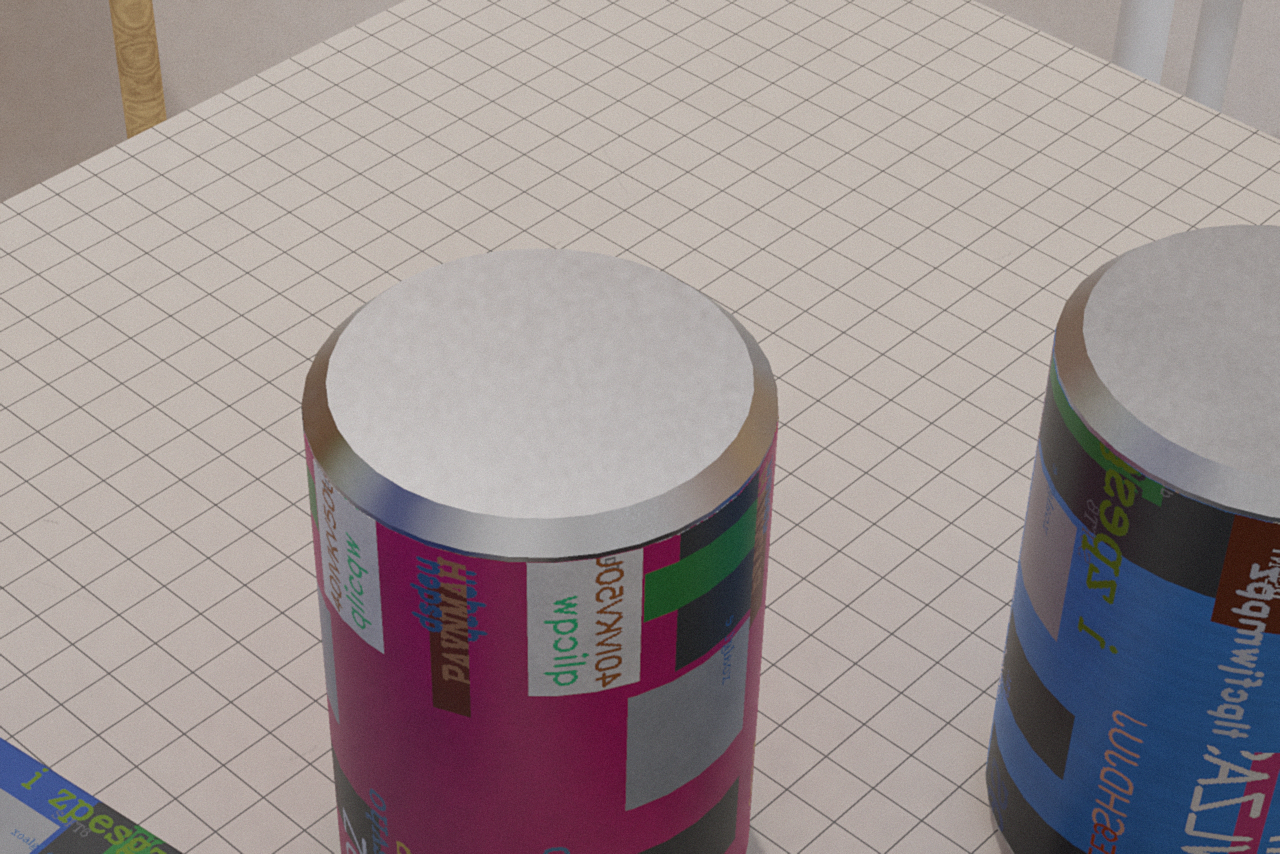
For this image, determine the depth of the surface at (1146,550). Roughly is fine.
39 cm.
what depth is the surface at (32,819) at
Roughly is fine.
34 cm.
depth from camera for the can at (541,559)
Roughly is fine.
36 cm.
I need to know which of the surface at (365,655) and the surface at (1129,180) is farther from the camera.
The surface at (1129,180).
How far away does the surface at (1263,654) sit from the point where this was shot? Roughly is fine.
39 cm.
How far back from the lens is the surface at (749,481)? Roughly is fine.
38 cm.
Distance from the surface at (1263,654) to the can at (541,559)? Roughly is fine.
12 cm.
